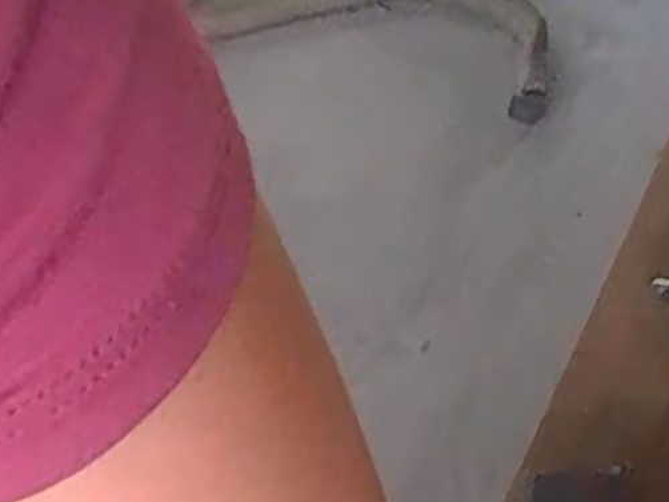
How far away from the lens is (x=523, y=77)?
2.719 m

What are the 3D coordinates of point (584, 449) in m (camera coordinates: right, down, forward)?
(0.226, 0.179, 0.785)

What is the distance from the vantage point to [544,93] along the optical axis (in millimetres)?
2605

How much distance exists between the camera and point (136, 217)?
0.140 m

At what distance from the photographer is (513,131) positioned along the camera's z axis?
8.704ft

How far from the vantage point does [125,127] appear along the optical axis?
0.135 m

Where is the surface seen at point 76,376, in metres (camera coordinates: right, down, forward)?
(-0.037, 0.019, 0.139)

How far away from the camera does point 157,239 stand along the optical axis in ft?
0.468

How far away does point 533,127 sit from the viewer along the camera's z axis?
259.4 cm

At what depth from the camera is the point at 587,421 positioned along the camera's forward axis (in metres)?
0.804

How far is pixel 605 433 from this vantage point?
30.89 inches

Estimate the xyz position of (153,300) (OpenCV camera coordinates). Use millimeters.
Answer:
(-27, 8, 145)
